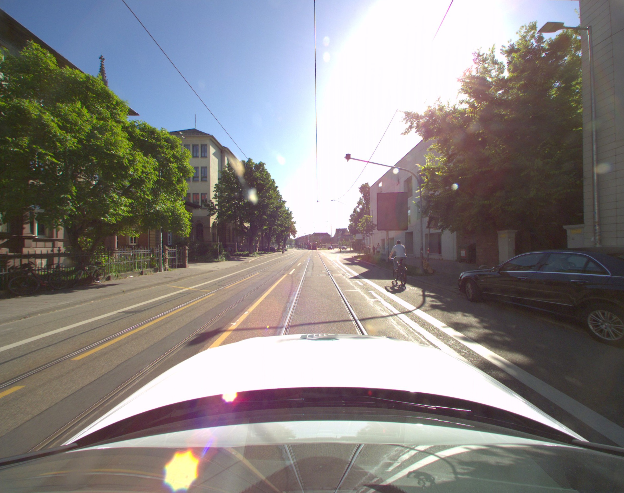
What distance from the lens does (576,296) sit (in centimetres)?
405

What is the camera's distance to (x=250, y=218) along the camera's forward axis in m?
34.6

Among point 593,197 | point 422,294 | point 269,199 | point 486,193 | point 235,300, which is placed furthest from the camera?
point 269,199

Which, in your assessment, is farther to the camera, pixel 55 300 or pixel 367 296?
pixel 55 300

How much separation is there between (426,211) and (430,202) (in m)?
0.61

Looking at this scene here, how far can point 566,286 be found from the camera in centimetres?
410

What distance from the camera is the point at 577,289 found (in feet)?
13.1

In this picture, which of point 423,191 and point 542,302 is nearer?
point 542,302

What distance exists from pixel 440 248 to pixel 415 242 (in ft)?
13.7

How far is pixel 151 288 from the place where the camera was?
10335mm

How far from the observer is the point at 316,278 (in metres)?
11.5

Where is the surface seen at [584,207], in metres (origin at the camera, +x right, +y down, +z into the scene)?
(9.71, -1.34, 8.45)

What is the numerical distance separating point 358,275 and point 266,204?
25.2 metres

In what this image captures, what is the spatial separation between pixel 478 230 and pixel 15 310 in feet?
61.3

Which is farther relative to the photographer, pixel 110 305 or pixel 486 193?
pixel 486 193

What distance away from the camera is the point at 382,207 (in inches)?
758

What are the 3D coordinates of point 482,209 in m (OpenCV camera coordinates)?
(8.44, -1.77, 11.85)

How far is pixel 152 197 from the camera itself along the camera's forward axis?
1265cm

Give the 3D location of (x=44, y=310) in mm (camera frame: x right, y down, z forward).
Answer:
(-7588, 1801, 6519)

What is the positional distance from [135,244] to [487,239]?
1223 inches

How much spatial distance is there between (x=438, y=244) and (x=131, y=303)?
23084 mm

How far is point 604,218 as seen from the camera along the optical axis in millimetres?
7886

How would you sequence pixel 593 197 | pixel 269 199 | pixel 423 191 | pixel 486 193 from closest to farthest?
pixel 593 197 < pixel 486 193 < pixel 423 191 < pixel 269 199
